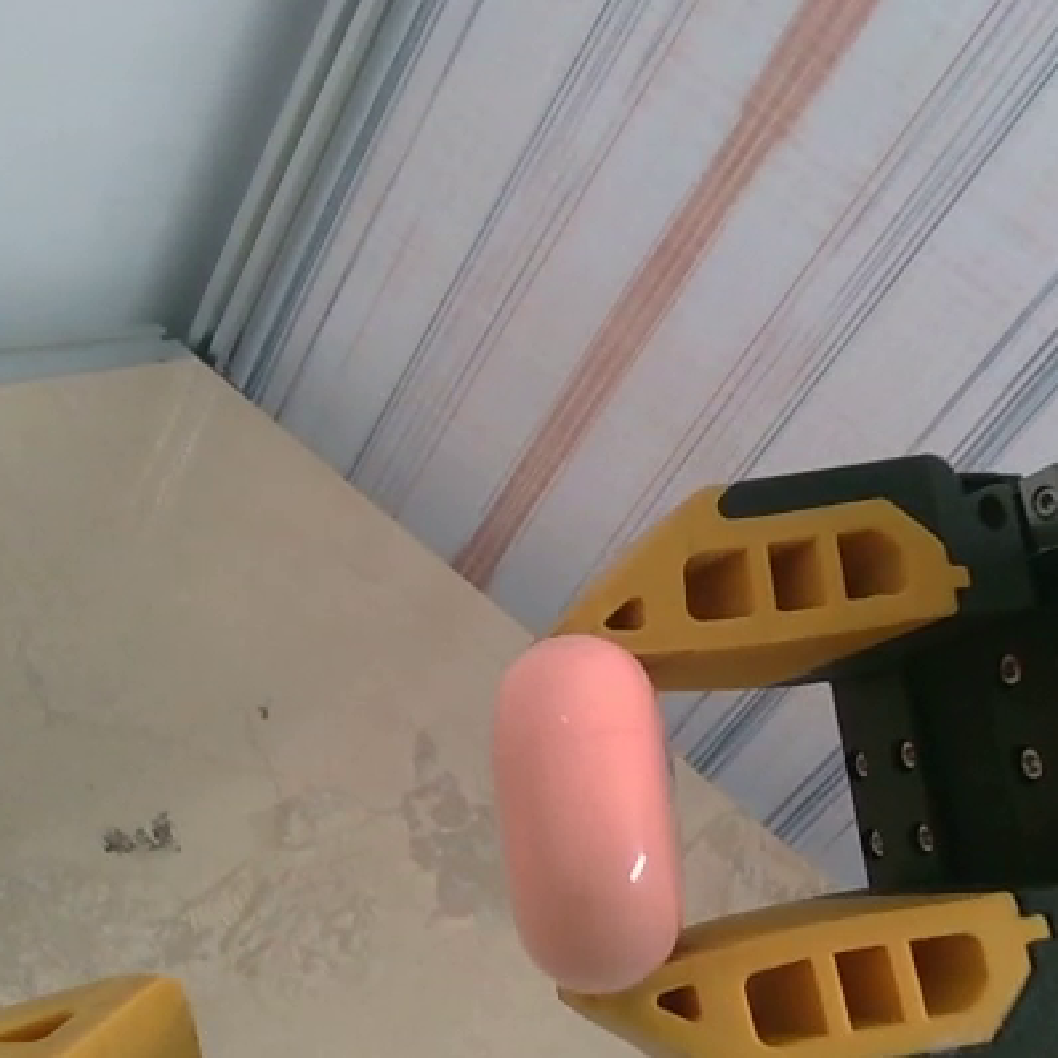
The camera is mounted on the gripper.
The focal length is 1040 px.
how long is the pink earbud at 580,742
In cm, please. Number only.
4.3

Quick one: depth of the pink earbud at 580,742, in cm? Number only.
12.0

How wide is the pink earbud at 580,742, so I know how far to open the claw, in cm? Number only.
2.0

